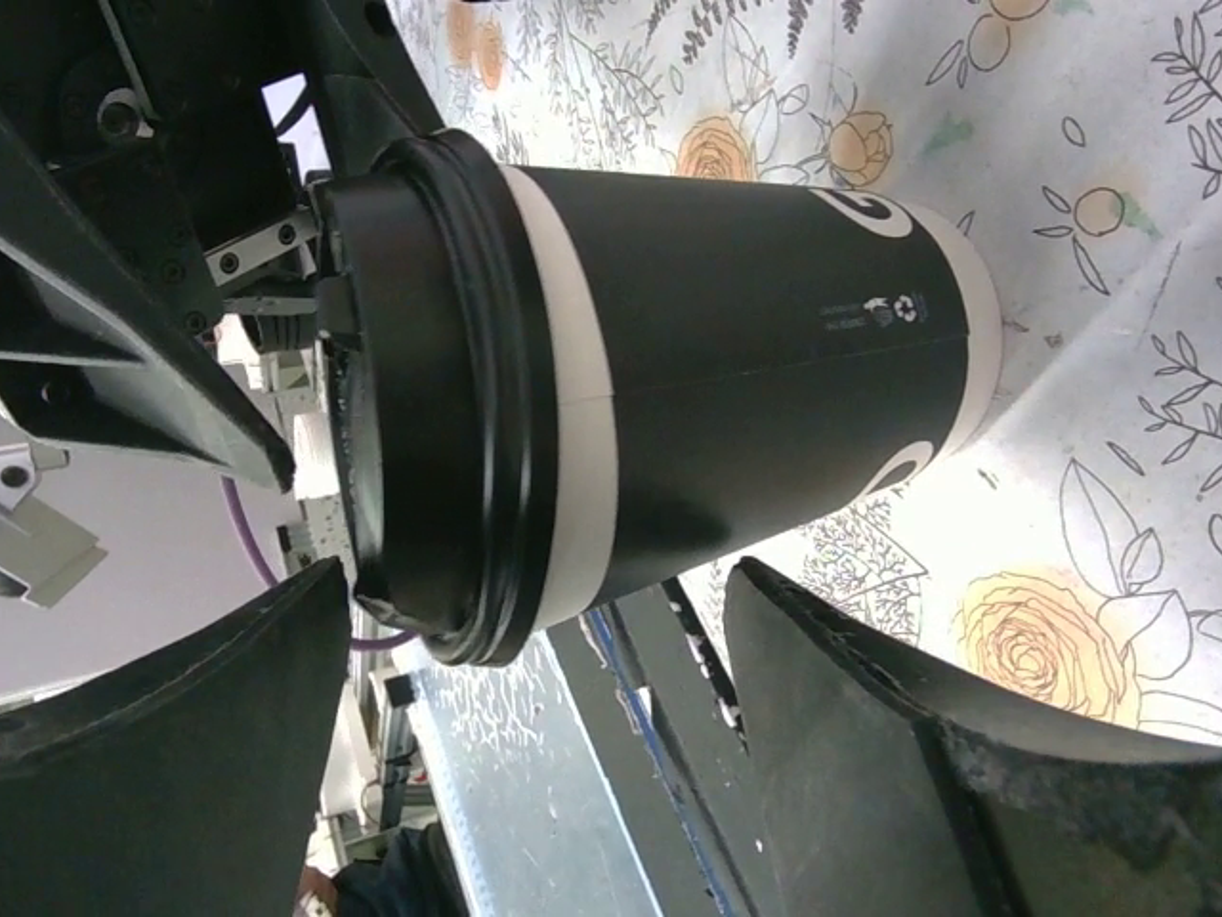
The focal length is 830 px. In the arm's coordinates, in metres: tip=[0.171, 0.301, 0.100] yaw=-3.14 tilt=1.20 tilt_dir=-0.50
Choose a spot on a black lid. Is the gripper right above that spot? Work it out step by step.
Black lid: pixel (445, 428)
Where the gripper would land: (926, 479)
Gap right in the image ~ 0.022 m, after correcting for the viewing angle (in raw pixels, the point is left of the landing spot)
Gap up in the image ~ 0.038 m
Image right, in the arm's axes = (cos(yaw), sin(yaw)) = (cos(-3.14), sin(-3.14)) = (-1.000, -0.002)
Image up, in the arm's axes = (-sin(yaw), cos(yaw)) = (0.002, -1.000)
Move = gap right * image right + gap up * image up = 0.022 * (-1.000, -0.002) + 0.038 * (0.002, -1.000) = (-0.022, -0.038) m
Goal = tip + move = (0.171, 0.301) + (-0.022, -0.038) = (0.149, 0.263) m
Distance to move = sqrt((-0.022)**2 + (-0.038)**2) = 0.044 m
Lined up (within 0.02 m)? 0.044 >= 0.02, so no
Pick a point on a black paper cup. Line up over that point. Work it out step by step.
Black paper cup: pixel (653, 362)
Where the gripper would land: (926, 479)
Gap right in the image ~ 0.024 m, after correcting for the viewing angle (in raw pixels, the point is left of the landing spot)
Gap up in the image ~ 0.044 m
Image right, in the arm's axes = (cos(yaw), sin(yaw)) = (cos(-3.14), sin(-3.14)) = (-1.000, -0.002)
Image up, in the arm's axes = (-sin(yaw), cos(yaw)) = (0.002, -1.000)
Move = gap right * image right + gap up * image up = 0.024 * (-1.000, -0.002) + 0.044 * (0.002, -1.000) = (-0.024, -0.044) m
Goal = tip + move = (0.171, 0.301) + (-0.024, -0.044) = (0.147, 0.257) m
Distance to move = sqrt((-0.024)**2 + (-0.044)**2) = 0.050 m
Lined up before moving (within 0.02 m)? 0.050 >= 0.02, so no
